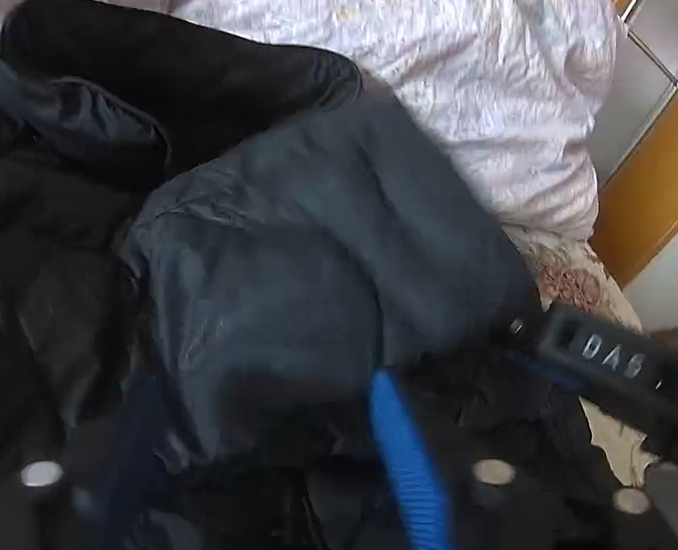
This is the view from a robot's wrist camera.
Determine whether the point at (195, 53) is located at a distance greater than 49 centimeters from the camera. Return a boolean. false
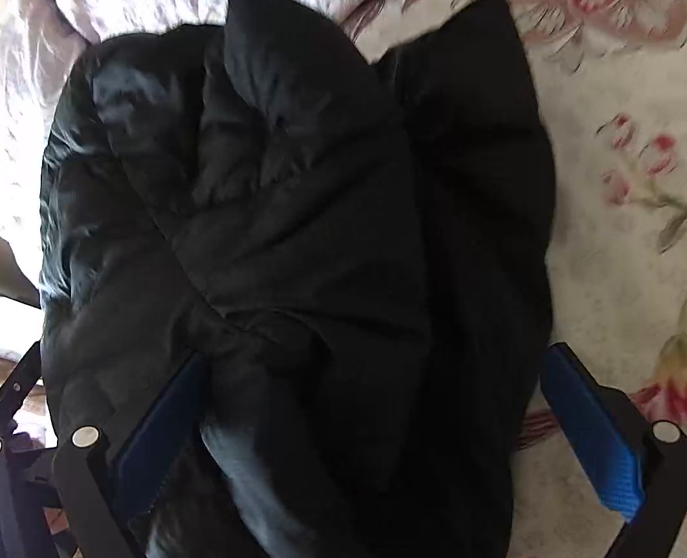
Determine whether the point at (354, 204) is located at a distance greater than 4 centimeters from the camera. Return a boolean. true
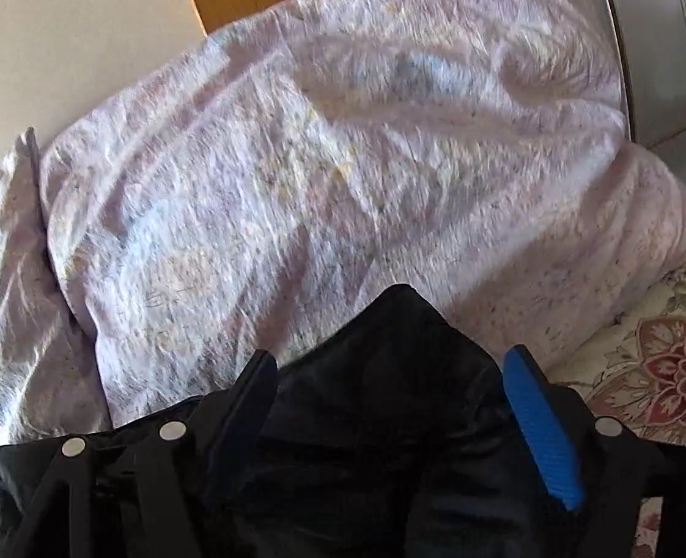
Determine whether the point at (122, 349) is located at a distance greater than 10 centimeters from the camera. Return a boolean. true
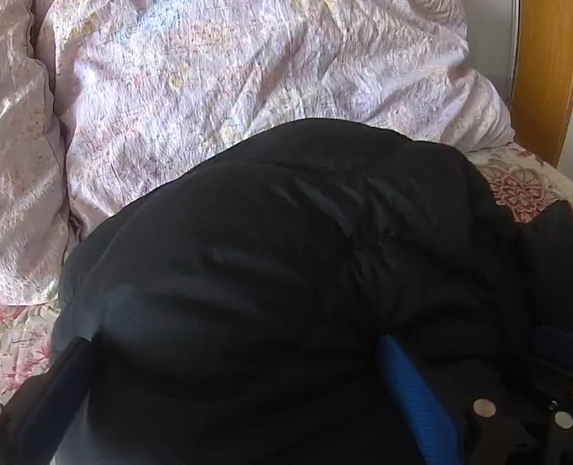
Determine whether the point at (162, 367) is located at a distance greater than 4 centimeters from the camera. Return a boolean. true
